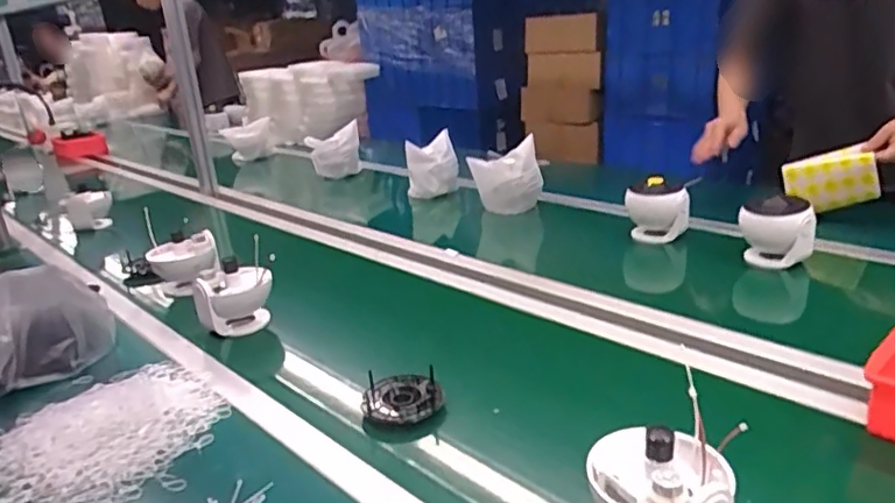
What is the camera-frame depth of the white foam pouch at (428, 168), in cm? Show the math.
Edge pixels: (441, 130), (441, 195)
True size across the view: about 17.8 cm
Size in the image = 195 - 130 = 65 px
Focal length: about 650 px
Depth = focal length * true size / size in the image = 650 * 17.8 / 65 = 178.0 cm
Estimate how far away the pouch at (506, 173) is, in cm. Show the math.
Edge pixels: (477, 191), (539, 167)
True size across the view: about 15.7 cm
Size in the image = sqrt((539 - 477)^2 + (191 - 167)^2) = 66 px
Depth = focal length * true size / size in the image = 650 * 15.7 / 66 = 154.6 cm
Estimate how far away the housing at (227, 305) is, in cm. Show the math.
Edge pixels: (192, 291), (270, 291)
True size across the view: about 12.7 cm
Size in the image = 270 - 192 = 78 px
Depth = focal length * true size / size in the image = 650 * 12.7 / 78 = 105.8 cm
